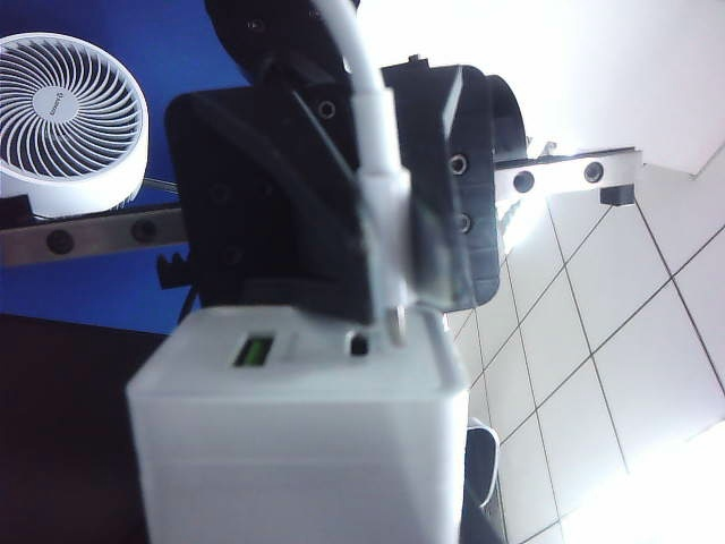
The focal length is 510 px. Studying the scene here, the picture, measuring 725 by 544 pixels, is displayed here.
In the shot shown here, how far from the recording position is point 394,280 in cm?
8.5

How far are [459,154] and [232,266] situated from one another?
78 mm

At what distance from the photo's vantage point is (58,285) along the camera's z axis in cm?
75.3

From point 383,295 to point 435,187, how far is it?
0.095ft

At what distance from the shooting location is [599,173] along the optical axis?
0.201 meters

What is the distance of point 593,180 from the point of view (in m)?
0.200

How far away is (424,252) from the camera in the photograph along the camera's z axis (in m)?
0.087

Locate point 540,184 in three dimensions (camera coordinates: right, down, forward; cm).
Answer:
(6.5, -3.3, 19.6)

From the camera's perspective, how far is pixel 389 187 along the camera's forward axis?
9.0cm

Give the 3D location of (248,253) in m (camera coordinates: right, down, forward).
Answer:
(-0.033, -0.005, 0.142)

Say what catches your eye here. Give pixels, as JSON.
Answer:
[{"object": "Type-C charging cable", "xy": [359, 103]}]

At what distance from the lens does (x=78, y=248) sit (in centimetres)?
16.3

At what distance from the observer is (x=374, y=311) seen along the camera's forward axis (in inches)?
3.30

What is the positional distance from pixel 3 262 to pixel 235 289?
77 millimetres
